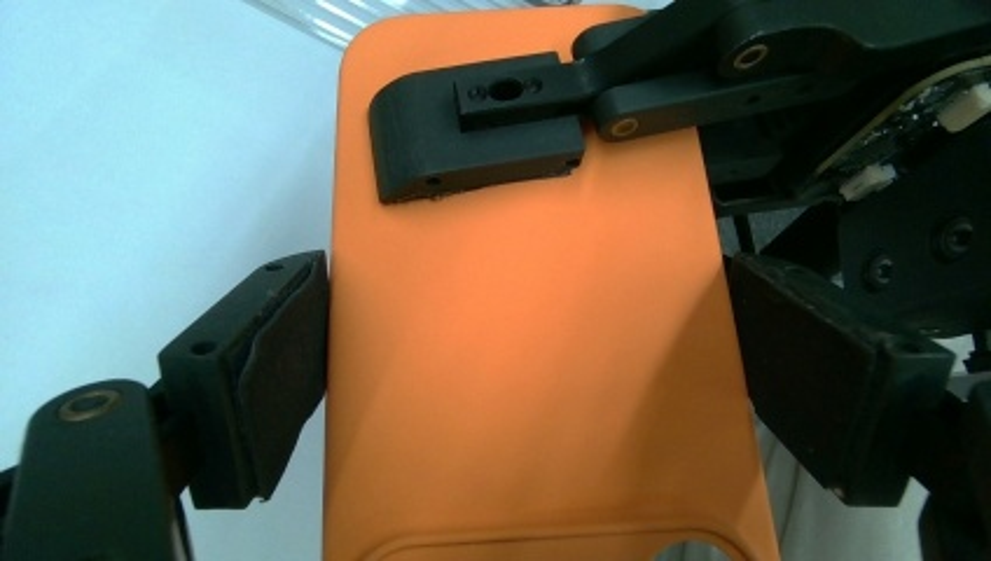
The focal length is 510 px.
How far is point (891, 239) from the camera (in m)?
0.109
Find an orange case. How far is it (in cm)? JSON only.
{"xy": [541, 426], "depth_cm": 8.3}
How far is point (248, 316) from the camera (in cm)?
7.2
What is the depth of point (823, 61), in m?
0.083
